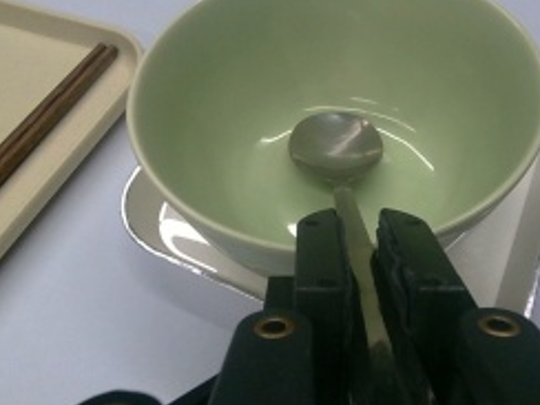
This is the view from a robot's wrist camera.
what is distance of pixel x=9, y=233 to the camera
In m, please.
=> About 0.191 meters.
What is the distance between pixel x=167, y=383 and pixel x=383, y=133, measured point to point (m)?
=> About 0.125 meters.
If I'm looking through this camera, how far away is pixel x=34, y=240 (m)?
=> About 0.200 meters.
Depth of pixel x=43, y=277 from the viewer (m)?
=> About 0.190 meters.
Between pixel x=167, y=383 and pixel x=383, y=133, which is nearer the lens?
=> Pixel x=167, y=383.
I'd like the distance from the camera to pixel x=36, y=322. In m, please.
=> About 0.179 meters.
